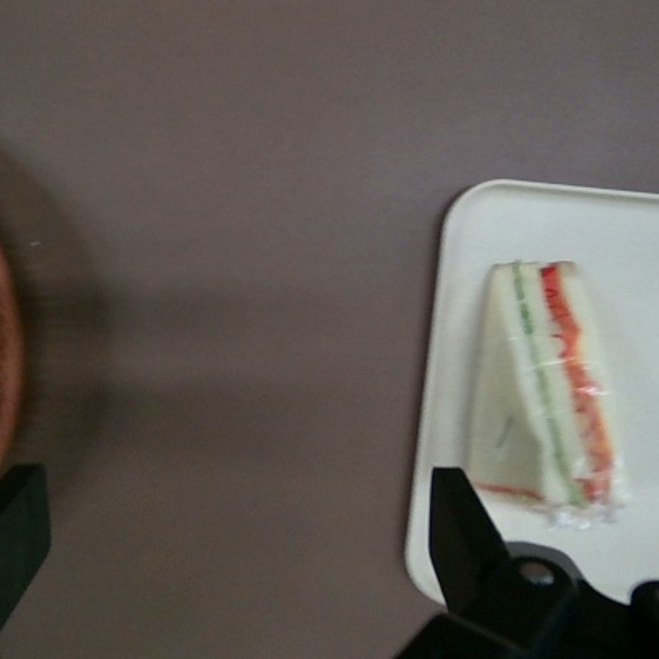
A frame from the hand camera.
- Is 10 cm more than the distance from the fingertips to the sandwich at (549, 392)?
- no
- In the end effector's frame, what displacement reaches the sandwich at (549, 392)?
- right by 14.5 cm / down by 4.0 cm / forward by 16.3 cm
